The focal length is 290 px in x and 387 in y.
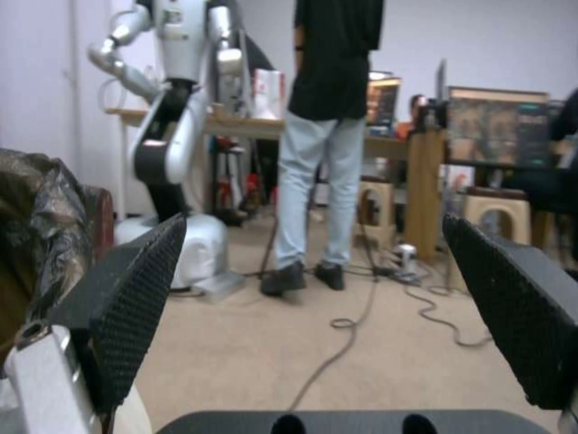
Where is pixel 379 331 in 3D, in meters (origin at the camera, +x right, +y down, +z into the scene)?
(0.338, 0.335, 1.121)

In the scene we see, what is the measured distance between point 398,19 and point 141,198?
4056 millimetres

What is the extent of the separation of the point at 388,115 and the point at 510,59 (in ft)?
9.331

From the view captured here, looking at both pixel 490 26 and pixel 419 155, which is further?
pixel 490 26

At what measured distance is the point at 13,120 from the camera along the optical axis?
1645 mm

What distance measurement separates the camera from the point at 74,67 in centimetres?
179.2

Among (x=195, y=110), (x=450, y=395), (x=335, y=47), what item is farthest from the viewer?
(x=195, y=110)

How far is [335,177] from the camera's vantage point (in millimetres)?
1415

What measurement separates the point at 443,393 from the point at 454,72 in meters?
4.488

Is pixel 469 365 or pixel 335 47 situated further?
pixel 335 47

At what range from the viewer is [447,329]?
1.164 metres

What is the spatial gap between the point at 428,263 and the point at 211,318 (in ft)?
4.723

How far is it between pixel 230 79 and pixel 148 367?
0.975 m

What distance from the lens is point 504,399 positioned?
82.8 centimetres

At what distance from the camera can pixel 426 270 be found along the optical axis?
1.787 m

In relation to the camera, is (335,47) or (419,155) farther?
(419,155)

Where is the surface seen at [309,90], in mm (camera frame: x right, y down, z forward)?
(77, -394, 1252)

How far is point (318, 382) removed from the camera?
33.09 inches

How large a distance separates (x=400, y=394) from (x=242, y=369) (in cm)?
45.3

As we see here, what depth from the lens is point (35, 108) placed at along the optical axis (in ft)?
5.486

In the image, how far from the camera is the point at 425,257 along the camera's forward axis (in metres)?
1.951

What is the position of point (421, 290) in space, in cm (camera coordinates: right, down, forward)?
(67.4, 29.4, 151.1)

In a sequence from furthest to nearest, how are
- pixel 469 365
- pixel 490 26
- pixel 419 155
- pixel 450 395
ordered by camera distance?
pixel 490 26
pixel 419 155
pixel 469 365
pixel 450 395
